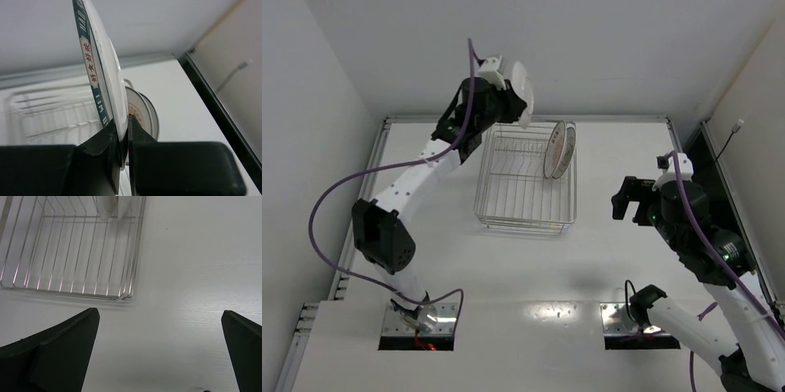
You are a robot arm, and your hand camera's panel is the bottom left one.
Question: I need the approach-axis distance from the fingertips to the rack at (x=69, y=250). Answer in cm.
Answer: 32.4 centimetres

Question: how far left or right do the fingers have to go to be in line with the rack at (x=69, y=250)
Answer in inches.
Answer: 9.0 inches left

